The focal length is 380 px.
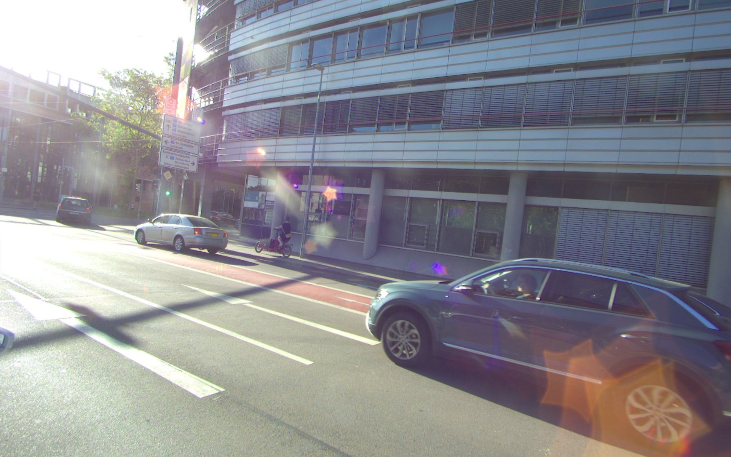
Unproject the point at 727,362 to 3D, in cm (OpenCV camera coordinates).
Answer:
(308, 102, 321)

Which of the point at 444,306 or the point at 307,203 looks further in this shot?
the point at 307,203

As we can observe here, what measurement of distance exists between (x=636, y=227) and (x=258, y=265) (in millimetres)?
13301

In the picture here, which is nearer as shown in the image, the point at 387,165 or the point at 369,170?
the point at 387,165

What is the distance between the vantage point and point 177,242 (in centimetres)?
1483

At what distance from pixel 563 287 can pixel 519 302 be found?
2.15 ft

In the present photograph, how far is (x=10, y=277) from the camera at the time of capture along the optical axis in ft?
22.2

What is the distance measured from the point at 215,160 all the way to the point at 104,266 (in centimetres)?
1729

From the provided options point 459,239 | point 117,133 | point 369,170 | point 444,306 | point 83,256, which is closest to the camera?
point 444,306

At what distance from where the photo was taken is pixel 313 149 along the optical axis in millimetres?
17723

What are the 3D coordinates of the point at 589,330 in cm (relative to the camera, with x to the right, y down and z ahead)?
(221, 88, 374)

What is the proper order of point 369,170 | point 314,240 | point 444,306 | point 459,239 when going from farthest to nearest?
point 314,240 > point 369,170 > point 459,239 > point 444,306

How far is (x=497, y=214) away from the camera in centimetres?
1506

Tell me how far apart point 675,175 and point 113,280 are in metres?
15.4

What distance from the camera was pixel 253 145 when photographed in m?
20.7

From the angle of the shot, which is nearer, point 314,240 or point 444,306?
point 444,306

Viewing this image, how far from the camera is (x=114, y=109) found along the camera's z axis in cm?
3725

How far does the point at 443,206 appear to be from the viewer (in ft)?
52.8

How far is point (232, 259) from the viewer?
15.2 m

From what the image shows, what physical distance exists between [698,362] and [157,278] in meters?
9.46

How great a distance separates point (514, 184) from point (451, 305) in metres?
10.6

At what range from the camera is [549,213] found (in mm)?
14103

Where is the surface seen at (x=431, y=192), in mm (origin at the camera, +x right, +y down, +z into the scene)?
(2737, -1906, 16023)
